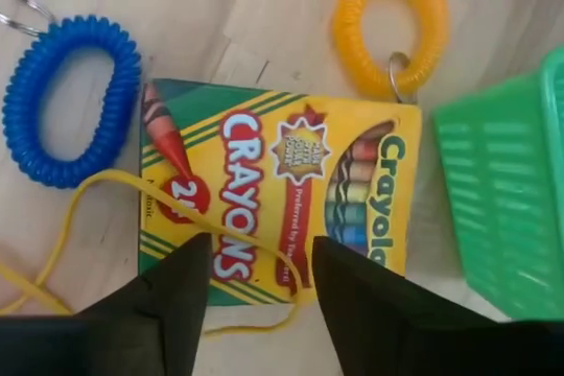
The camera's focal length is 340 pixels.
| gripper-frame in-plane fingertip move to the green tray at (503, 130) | 7.6 centimeters right / 3.6 centimeters up |
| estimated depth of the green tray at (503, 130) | 10.9 centimeters |
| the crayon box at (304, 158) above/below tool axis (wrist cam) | 2.8 centimeters up |
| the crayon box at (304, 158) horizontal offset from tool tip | 1.1 centimeters right |
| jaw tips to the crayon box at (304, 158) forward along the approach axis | 0.6 centimeters |
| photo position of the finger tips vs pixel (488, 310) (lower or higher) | higher |
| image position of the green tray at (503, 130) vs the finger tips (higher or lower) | higher |
